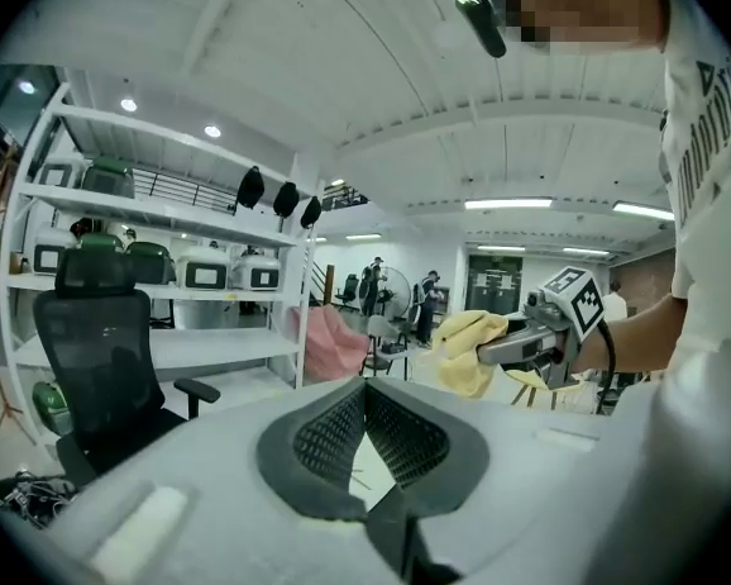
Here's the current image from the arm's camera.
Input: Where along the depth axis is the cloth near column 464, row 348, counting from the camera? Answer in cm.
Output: The camera is 22.4 cm from the cloth near column 464, row 348.
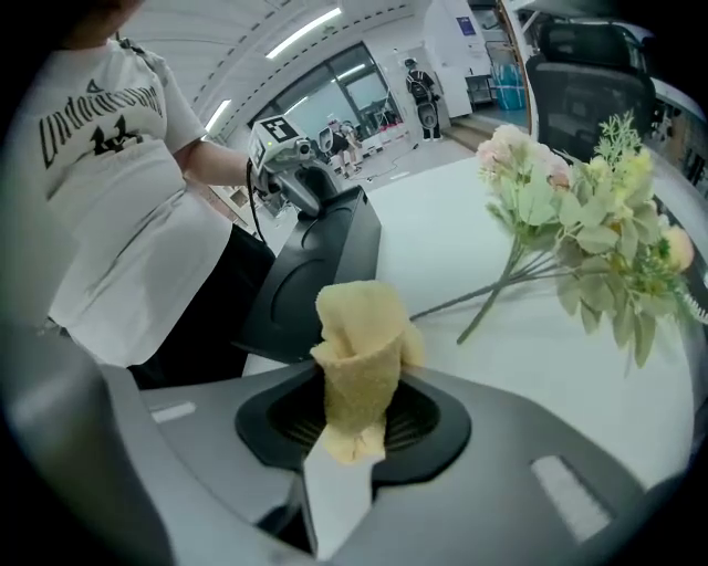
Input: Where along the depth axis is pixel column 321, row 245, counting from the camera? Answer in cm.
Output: The camera is 20.6 cm from pixel column 321, row 245.
